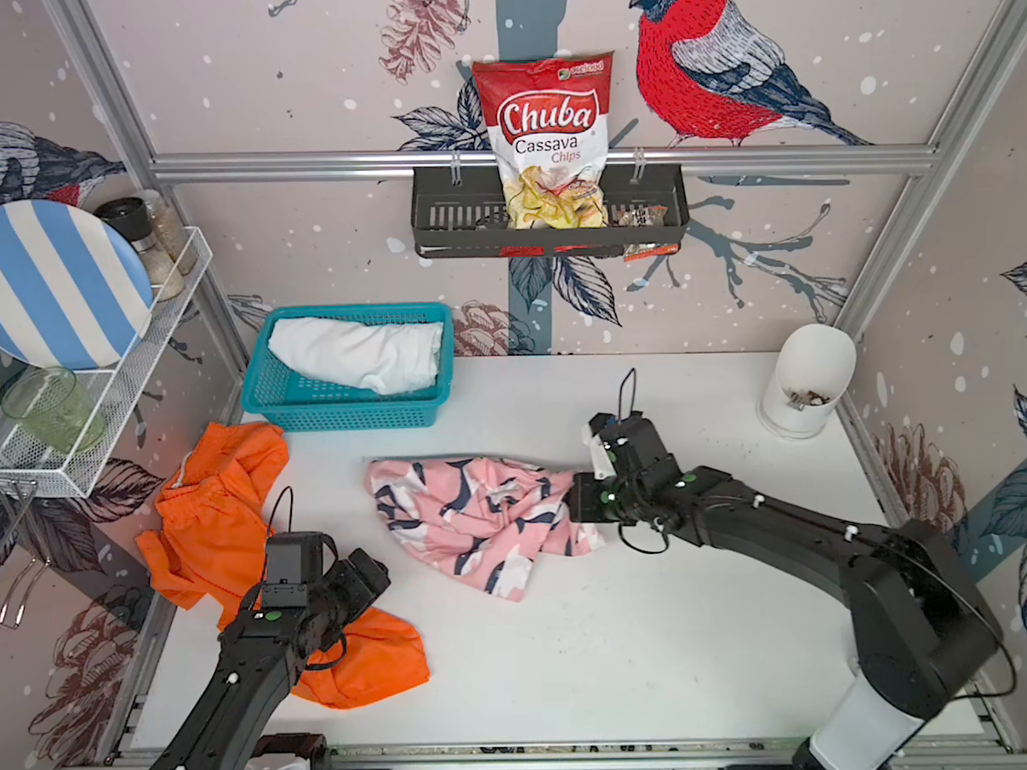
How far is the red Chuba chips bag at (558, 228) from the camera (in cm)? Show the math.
Actual span ~ 13.6 cm
Edges: (510, 231), (605, 225)
Span in pixels = sqrt((605 - 510)**2 + (231 - 225)**2) = 95 px
Focal length ~ 620 px
Depth = focal length * actual span / span in pixels = 620 * 13.6 / 95 = 88.8 cm
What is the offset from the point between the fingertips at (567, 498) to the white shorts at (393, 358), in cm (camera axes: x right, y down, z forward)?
-30.1, -22.6, 23.5
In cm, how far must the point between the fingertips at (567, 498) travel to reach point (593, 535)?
6.6
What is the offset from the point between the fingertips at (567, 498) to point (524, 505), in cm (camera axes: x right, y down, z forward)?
-6.4, 1.3, 1.0
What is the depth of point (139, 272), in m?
0.814
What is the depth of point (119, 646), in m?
0.895
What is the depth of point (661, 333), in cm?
123.7
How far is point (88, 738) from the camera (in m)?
0.833
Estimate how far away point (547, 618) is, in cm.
90.5
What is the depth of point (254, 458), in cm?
104.1
